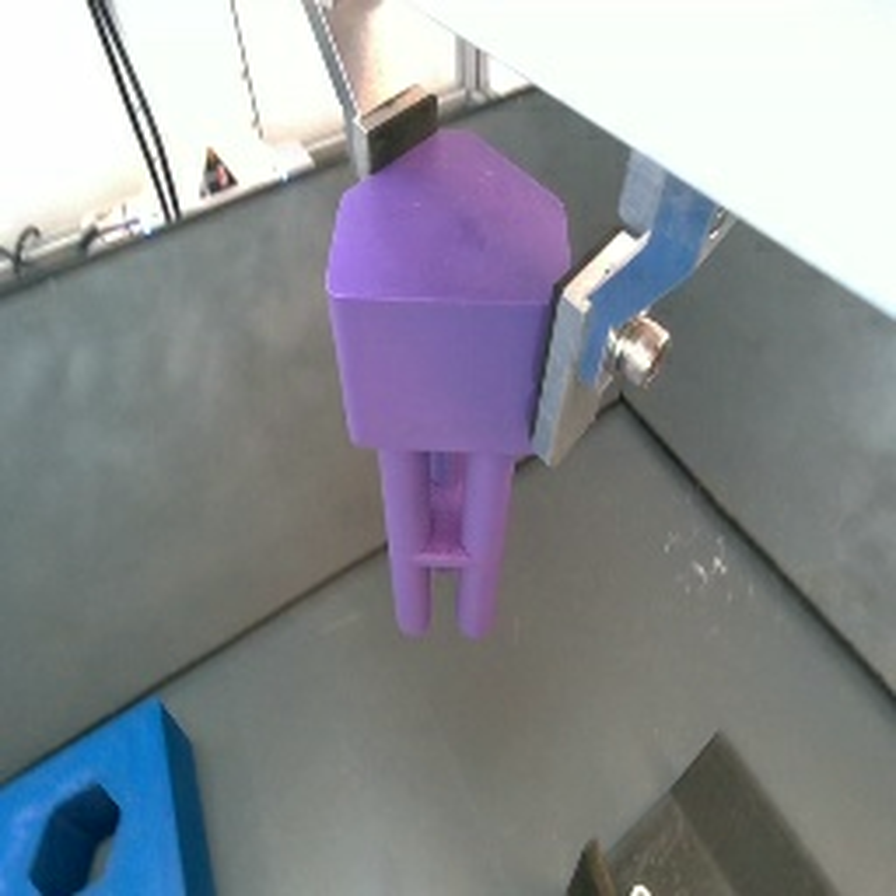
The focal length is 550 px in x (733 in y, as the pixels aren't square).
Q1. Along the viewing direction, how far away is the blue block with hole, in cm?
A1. Along the camera's viewing axis, the blue block with hole is 31.1 cm out.

